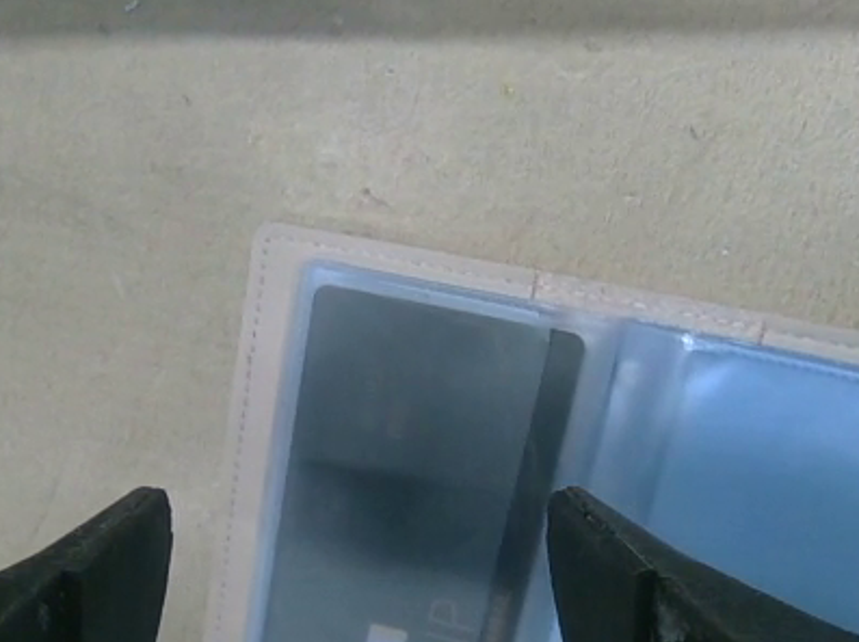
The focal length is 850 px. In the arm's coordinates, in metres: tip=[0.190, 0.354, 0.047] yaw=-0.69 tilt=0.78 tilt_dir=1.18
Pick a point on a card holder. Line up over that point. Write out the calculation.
Card holder: pixel (420, 390)
Going straight down, the gripper lands at: (402, 469)
Gap right in the picture ≈ 0.004 m
Gap up in the picture ≈ 0.017 m
Picture right, in the arm's axes = (cos(yaw), sin(yaw)) = (cos(-0.69), sin(-0.69)) = (0.771, -0.637)
Picture up, in the arm's axes = (-sin(yaw), cos(yaw)) = (0.637, 0.771)
Move = gap right · picture right + gap up · picture up = 0.004 · (0.771, -0.637) + 0.017 · (0.637, 0.771) = (0.014, 0.011) m
Target = tip + move = (0.190, 0.354) + (0.014, 0.011) = (0.204, 0.365) m
Length of the move = √(0.014² + 0.011²) = 0.018 m
Lined up to begin with (within 0.02 m)? 0.018 < 0.02, so yes
